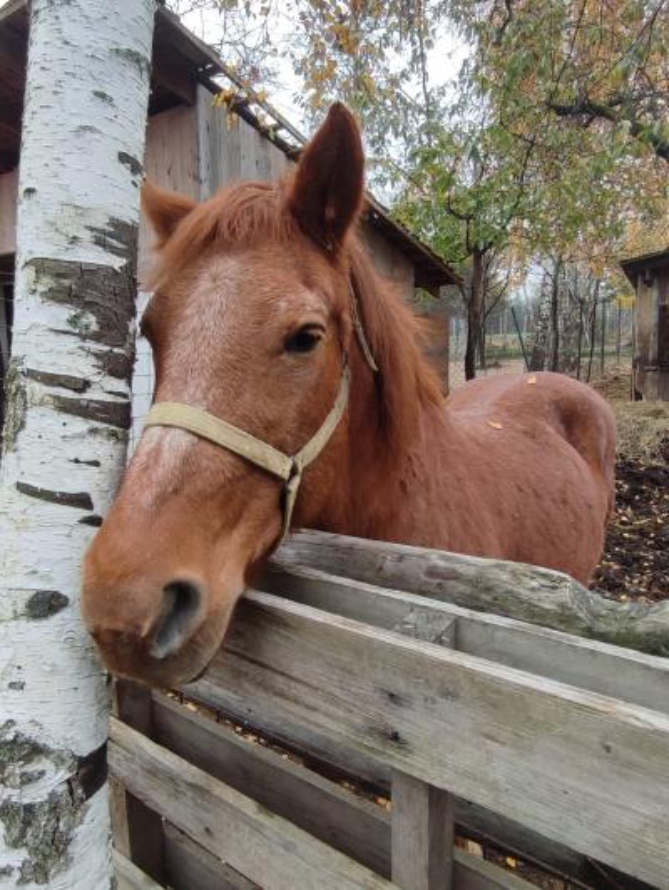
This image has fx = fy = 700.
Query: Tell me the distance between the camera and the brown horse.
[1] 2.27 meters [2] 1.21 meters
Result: [2]
